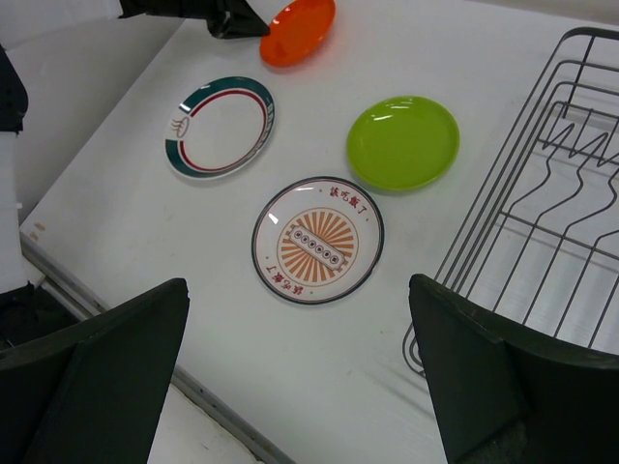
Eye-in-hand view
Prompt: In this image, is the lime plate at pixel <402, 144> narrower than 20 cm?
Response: Yep.

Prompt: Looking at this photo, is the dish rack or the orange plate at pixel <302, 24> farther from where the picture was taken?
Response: The orange plate.

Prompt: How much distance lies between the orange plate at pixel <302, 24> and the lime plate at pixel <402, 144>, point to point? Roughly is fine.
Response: 32 cm.

